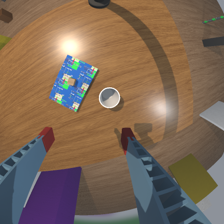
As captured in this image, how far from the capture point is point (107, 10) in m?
0.28

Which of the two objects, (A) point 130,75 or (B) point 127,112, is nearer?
(A) point 130,75

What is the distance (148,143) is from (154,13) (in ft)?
2.12

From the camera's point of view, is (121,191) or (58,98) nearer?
(58,98)

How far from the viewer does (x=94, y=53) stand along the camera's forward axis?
1.134 feet

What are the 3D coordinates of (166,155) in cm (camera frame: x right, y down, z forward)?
(110.2, 84.4, 175.1)

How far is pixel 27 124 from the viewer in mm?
402

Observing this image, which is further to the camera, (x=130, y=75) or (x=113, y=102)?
(x=130, y=75)

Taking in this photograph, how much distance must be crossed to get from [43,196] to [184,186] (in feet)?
7.62

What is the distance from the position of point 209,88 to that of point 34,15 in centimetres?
318.3

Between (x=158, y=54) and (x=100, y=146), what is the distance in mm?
501

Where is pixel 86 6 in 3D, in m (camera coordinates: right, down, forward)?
(-0.086, -0.438, 0.263)

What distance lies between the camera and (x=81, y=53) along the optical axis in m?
0.34

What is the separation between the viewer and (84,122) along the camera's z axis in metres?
0.43

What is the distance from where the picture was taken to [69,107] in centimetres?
38.5

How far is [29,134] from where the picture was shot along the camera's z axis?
421 mm

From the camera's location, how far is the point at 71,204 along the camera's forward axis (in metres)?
0.85
